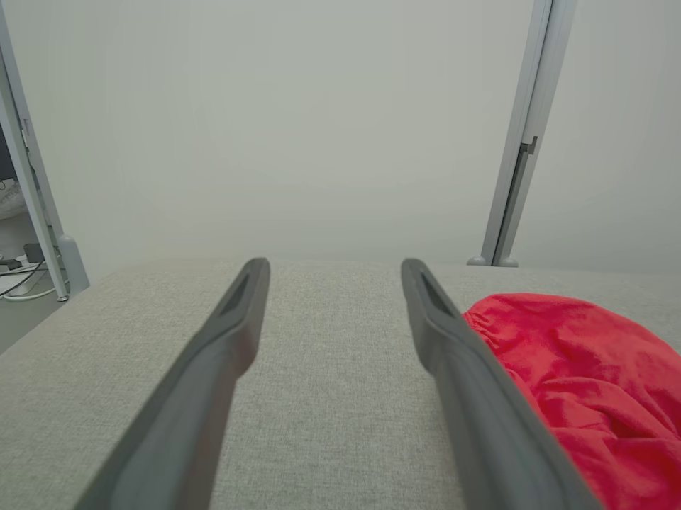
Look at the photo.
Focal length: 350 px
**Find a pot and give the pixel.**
I can't find the pot in this picture.

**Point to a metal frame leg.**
(20,159)

